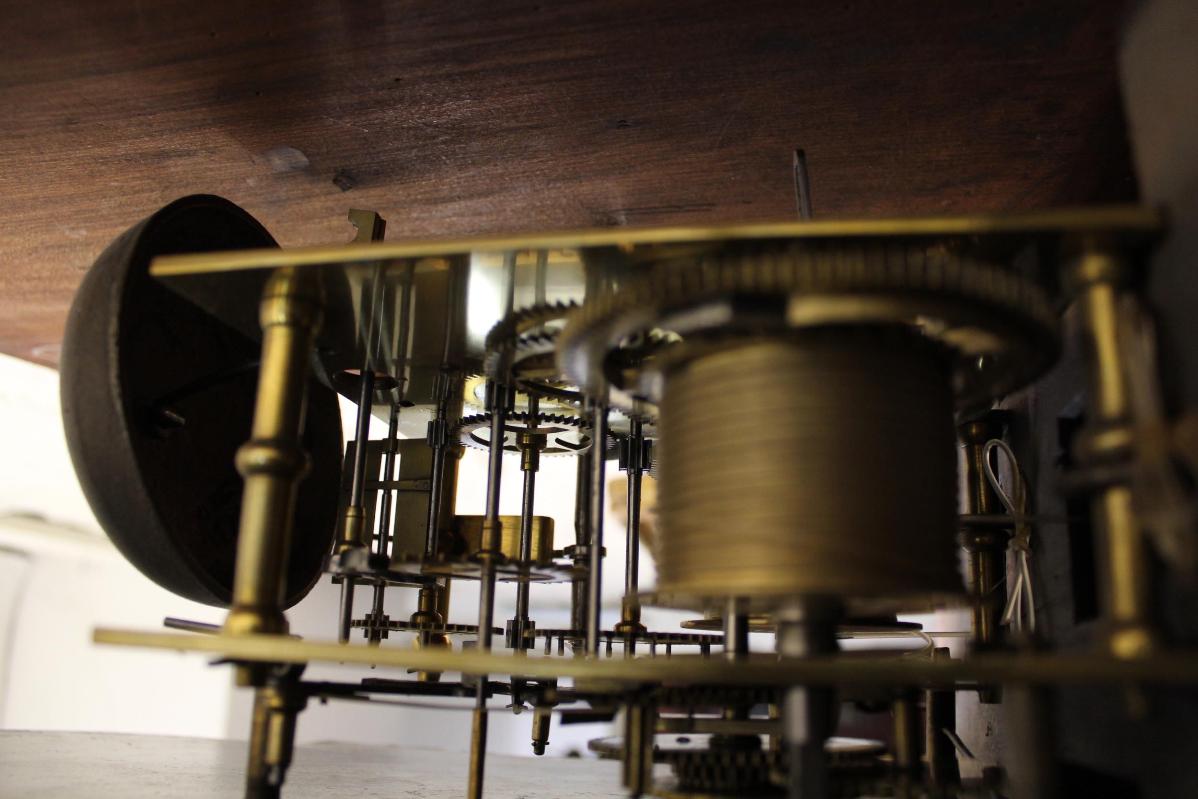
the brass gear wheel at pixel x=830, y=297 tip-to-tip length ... 7.1 cm
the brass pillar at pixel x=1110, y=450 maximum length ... 5.9 cm
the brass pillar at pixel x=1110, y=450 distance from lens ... 20.7 cm
